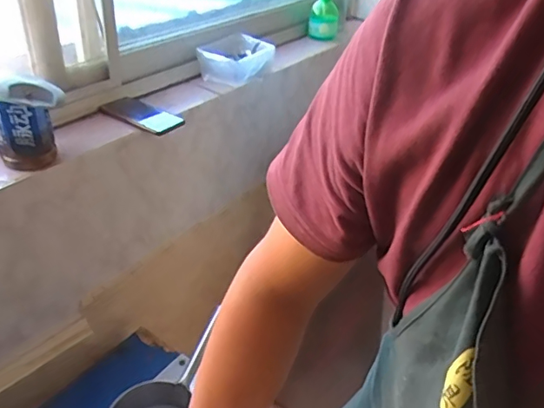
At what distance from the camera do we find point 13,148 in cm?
78.6

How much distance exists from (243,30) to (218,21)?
0.079m

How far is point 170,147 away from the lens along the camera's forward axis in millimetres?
1017

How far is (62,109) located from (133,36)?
0.235 meters

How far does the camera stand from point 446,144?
263 millimetres

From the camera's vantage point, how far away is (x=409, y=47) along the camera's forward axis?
27.3 centimetres

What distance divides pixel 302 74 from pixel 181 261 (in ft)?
1.953

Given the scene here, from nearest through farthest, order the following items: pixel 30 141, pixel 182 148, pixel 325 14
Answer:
pixel 30 141 → pixel 182 148 → pixel 325 14

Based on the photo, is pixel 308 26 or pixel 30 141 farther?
pixel 308 26

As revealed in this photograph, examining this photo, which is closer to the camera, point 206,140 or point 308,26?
point 206,140

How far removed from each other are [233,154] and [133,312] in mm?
435

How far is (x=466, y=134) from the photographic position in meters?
0.256

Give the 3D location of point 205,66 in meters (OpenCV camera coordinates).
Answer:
(-0.151, -0.312, 1.133)

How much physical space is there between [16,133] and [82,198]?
162 millimetres

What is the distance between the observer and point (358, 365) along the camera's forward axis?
114.9 cm

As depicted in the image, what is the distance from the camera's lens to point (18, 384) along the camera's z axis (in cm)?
90.4

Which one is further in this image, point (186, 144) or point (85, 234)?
point (186, 144)

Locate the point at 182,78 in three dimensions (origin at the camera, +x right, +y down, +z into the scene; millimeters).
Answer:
(-198, -279, 1111)

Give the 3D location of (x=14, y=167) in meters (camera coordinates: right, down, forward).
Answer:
(-0.423, -0.061, 0.820)

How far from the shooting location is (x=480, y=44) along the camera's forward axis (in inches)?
10.05

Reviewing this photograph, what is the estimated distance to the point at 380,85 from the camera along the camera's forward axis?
28.5 centimetres

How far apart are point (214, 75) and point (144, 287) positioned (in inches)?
19.84

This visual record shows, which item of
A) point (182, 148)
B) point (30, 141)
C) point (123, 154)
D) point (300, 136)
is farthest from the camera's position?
point (182, 148)
